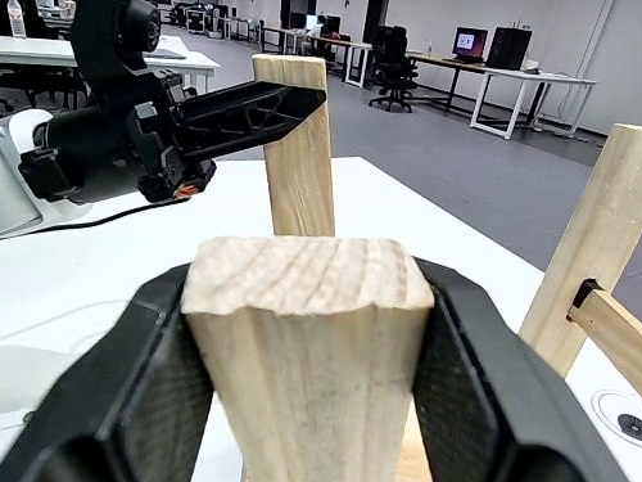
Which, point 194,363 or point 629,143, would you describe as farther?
point 629,143

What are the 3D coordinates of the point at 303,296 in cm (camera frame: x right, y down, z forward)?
(-0.3, 1.0, 7.0)

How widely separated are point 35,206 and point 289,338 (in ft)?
0.716

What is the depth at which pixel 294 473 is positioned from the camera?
0.297 ft

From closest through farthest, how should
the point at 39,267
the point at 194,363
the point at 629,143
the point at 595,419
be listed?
the point at 194,363 < the point at 629,143 < the point at 595,419 < the point at 39,267

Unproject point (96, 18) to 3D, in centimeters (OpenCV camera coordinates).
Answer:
(-10.7, -10.6, 18.4)

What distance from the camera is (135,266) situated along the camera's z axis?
1.370ft

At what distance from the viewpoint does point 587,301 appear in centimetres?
20.1

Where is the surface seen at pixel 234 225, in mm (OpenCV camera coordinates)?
(-116, -21, 518)

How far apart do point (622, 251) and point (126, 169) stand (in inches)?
10.31

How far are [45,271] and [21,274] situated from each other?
2.1cm

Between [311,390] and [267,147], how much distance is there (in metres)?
0.166

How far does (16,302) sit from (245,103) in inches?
12.31

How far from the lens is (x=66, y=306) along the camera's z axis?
0.356m

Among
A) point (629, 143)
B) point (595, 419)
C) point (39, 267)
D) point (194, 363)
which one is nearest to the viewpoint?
point (194, 363)

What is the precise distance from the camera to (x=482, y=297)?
69 mm

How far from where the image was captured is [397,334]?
7.2cm

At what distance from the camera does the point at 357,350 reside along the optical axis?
73 millimetres

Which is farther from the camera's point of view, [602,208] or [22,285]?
[22,285]

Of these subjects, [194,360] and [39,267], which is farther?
[39,267]

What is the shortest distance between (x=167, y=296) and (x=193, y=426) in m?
0.025

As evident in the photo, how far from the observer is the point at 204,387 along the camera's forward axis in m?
0.077

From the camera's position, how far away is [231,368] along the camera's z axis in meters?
0.074
